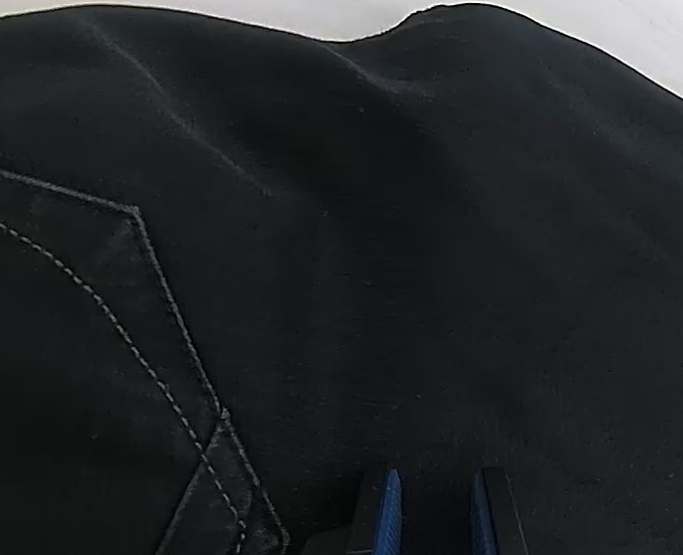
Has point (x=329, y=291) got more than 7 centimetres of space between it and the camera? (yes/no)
yes
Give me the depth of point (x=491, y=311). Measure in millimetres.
I'd estimate 136 millimetres.
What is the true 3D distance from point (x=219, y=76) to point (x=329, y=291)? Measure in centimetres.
I get 6.2 centimetres.
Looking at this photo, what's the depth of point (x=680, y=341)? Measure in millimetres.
Roughly 145 millimetres from the viewpoint.
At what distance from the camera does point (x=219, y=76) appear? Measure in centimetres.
It's 14.6 centimetres away.
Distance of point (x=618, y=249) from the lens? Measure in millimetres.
Depth: 152 millimetres.
